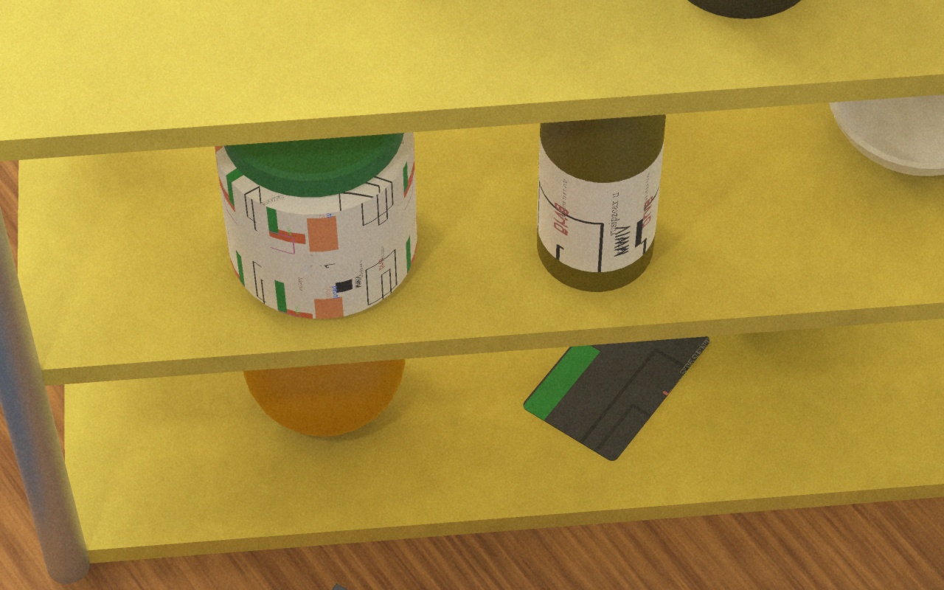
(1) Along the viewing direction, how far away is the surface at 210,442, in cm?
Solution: approx. 127.8 centimeters
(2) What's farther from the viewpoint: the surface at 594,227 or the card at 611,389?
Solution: the card at 611,389
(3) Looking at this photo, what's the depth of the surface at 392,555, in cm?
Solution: approx. 125.8 centimeters
